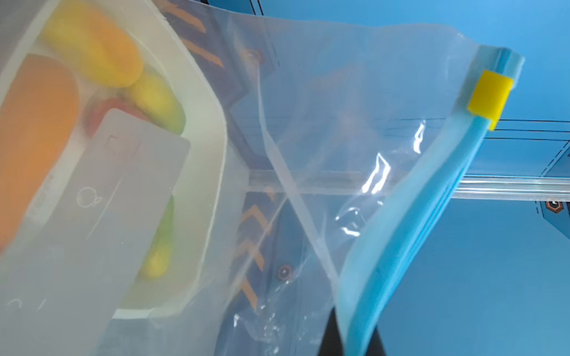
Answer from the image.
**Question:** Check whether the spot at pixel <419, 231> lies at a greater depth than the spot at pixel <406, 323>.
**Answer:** nope

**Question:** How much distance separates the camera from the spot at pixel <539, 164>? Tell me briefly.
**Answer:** Close to 792 mm.

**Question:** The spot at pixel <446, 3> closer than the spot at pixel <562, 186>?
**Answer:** yep

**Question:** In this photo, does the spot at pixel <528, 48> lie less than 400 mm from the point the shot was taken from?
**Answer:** nope

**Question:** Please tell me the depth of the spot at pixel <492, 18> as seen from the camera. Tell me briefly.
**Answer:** Depth: 464 mm.

